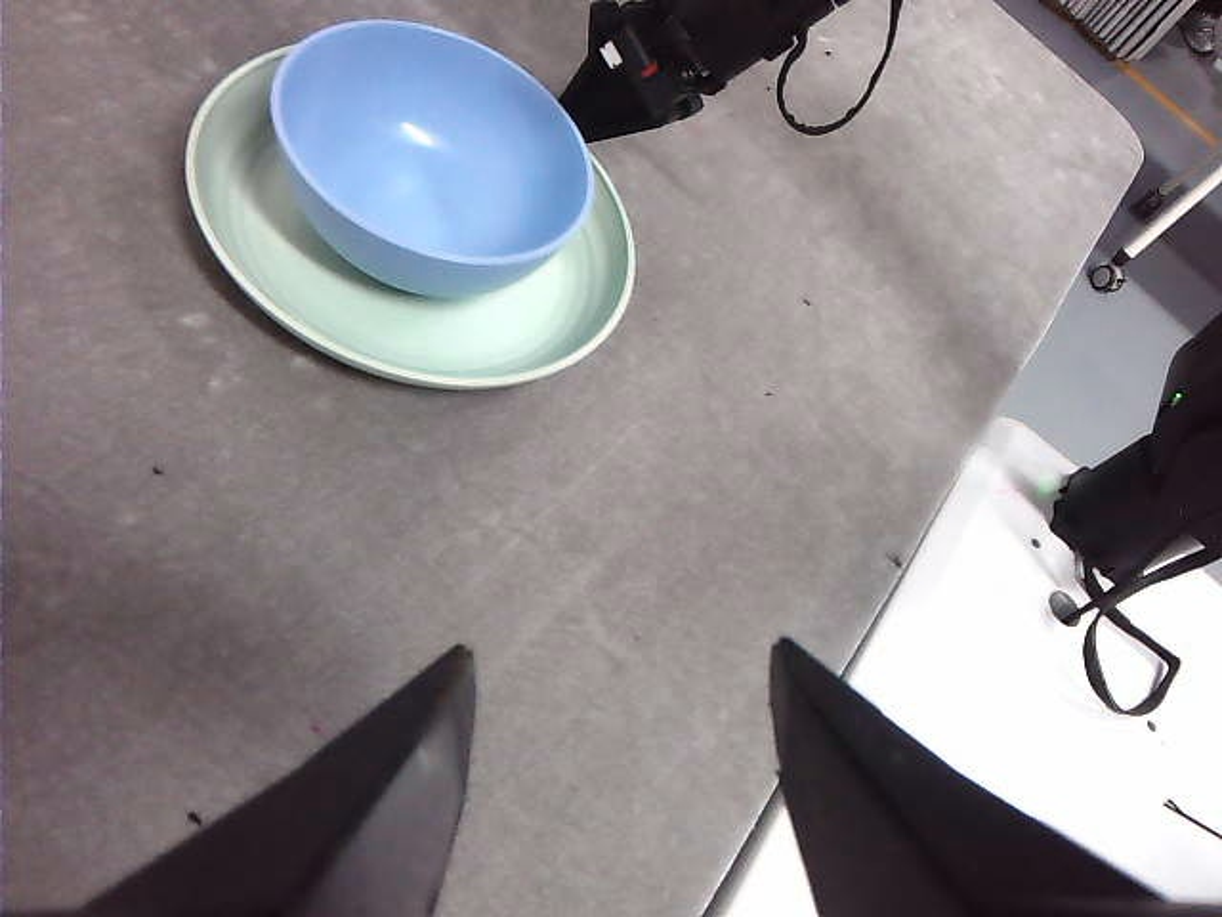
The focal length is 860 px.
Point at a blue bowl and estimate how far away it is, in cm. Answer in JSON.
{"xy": [440, 167], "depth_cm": 43.1}
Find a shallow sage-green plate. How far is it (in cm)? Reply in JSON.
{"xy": [510, 335], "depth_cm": 40.5}
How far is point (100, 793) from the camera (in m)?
0.26
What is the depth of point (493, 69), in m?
0.41
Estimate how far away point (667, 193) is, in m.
0.50
